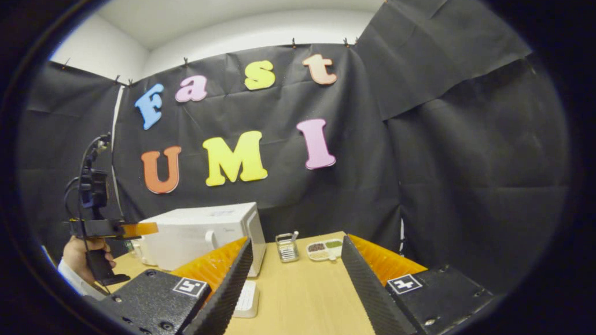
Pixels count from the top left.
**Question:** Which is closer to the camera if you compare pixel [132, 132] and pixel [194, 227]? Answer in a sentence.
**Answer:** Comparing pixel [132, 132] with pixel [194, 227], the nearer to the camera is pixel [194, 227].

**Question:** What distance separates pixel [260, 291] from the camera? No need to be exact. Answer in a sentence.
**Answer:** Looking through the camera, pixel [260, 291] is about 43 cm away.

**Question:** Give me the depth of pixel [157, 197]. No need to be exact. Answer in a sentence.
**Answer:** The distance from the camera to pixel [157, 197] is 87 cm.

